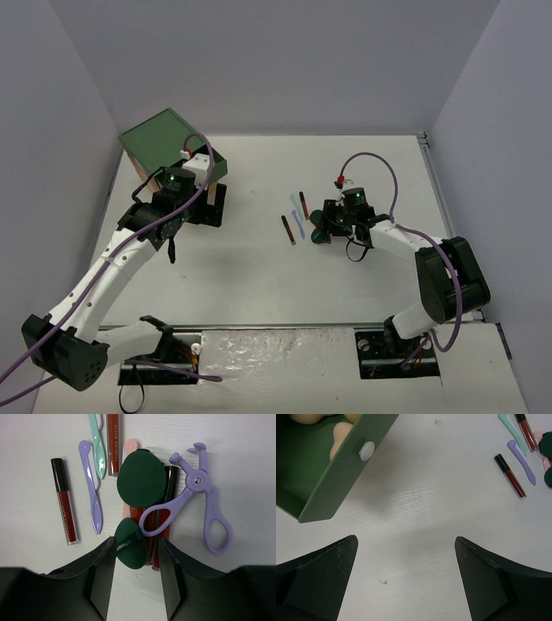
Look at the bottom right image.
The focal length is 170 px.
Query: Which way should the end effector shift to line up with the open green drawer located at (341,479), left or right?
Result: From the hand's current position, the open green drawer located at (341,479) is to the left.
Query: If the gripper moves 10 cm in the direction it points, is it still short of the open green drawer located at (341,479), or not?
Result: No.
